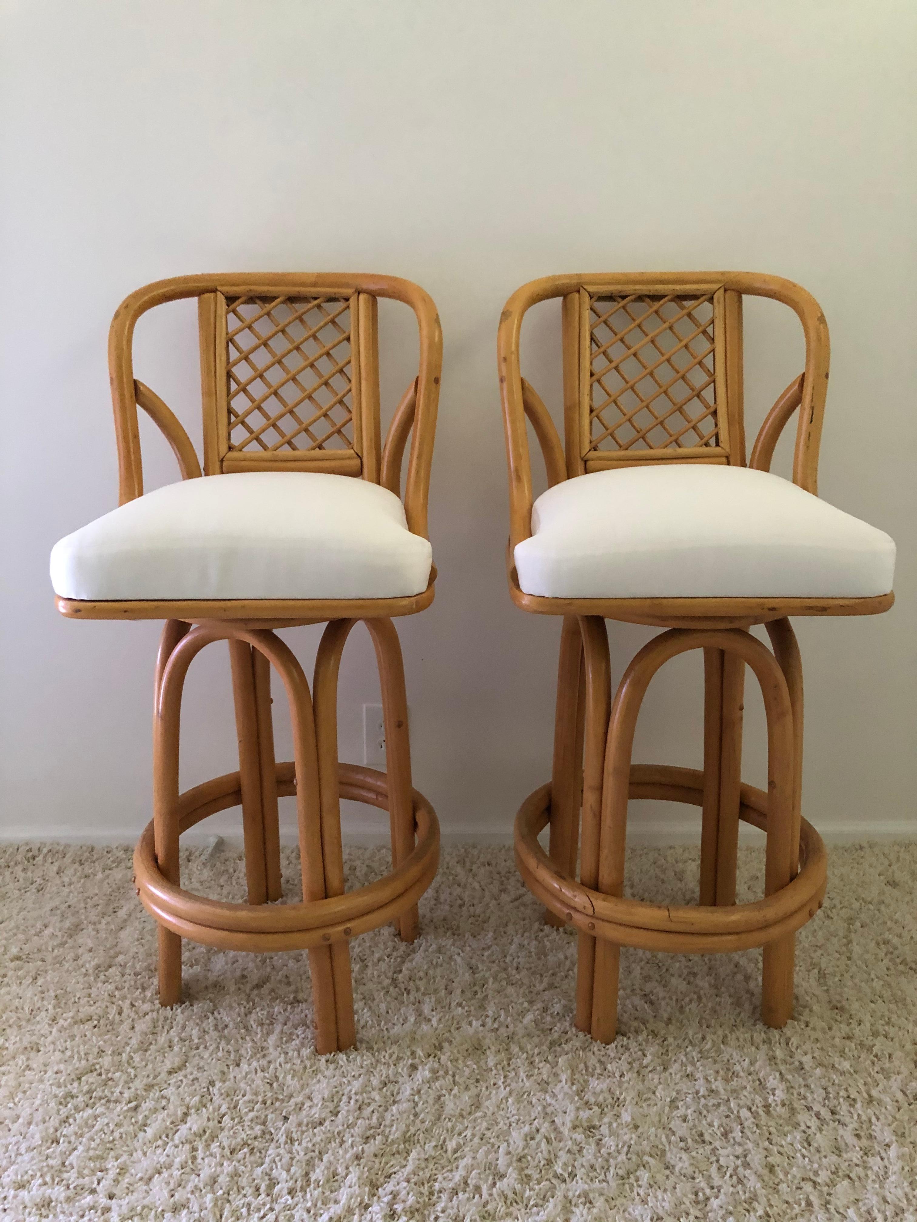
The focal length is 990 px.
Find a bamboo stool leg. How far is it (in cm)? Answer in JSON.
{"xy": [334, 814], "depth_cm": 128.1}
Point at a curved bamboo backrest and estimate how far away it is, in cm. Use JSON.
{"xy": [654, 376], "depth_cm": 159.5}
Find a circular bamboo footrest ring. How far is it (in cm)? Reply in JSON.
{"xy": [292, 914], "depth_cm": 124.3}
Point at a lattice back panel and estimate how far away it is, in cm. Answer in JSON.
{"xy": [653, 370], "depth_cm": 158.0}
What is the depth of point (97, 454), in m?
1.69
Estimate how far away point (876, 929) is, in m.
1.56
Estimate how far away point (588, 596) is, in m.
1.14
